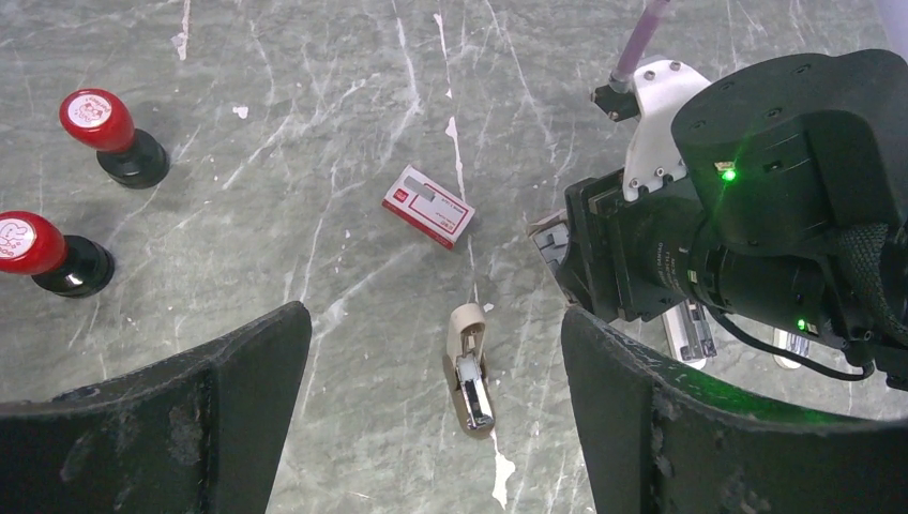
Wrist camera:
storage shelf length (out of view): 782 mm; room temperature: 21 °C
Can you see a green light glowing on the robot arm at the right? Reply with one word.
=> Yes
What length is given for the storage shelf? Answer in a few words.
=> 782 mm
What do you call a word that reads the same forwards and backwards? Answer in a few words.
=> A palindrome
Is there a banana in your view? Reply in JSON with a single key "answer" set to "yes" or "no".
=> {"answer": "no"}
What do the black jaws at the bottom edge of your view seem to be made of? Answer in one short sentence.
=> They seem to be made of black plastic or rubber.
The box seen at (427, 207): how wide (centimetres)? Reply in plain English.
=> Around 4.0 centimeters, I'd say.
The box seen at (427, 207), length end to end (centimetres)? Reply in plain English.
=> around 7.0 centimeters
